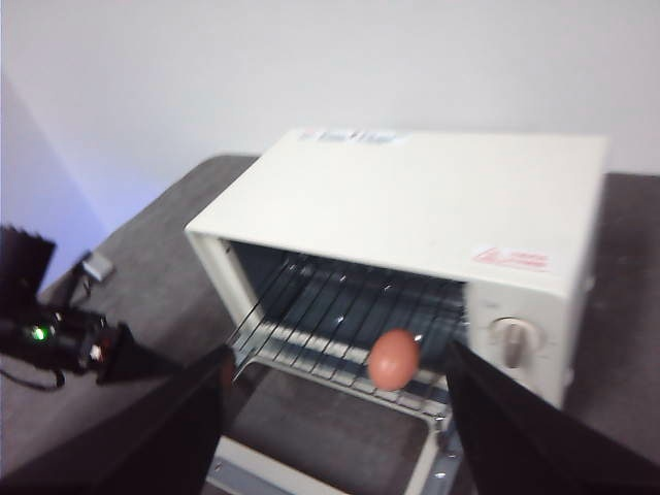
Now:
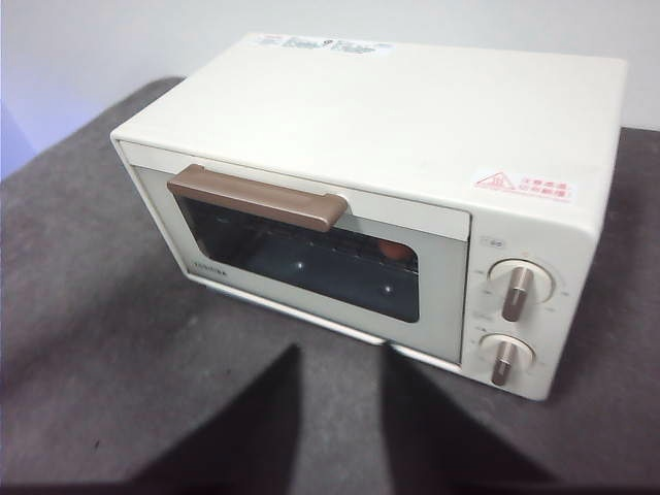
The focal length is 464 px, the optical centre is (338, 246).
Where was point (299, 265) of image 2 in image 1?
[340, 319]
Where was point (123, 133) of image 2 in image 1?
[197, 226]
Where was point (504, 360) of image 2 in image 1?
hidden
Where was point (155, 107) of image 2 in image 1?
[219, 203]
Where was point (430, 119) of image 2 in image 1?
[437, 202]
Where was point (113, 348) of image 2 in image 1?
hidden
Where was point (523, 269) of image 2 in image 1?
[516, 326]
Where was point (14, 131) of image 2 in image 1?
[86, 207]
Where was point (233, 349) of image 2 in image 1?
[288, 396]
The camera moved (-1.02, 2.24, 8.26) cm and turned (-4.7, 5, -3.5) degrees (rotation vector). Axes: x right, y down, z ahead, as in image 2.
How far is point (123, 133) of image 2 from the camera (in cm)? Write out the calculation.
Match in image 1: (197, 226)
Lens distortion: small
Corrected for the turn = (197, 226) rotated by (4.7, -5, 3.5) degrees = (153, 176)
Disparity in y = 176 - 133 = 43 px
Pixels from centre = 176 - 246 = -70 px
Depth = (focal length * move down - pixels from centre * move ahead) / disparity = (464 * 2.24 - (-70) * 8.26) / 43 = (1039.36 - (-578.2)) / 43 = 1617.56 / 43 = 37.6 cm
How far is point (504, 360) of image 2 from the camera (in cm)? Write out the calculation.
Match in image 1: hidden, so can't triangulate
Estimated depth ≈ 31.4 cm
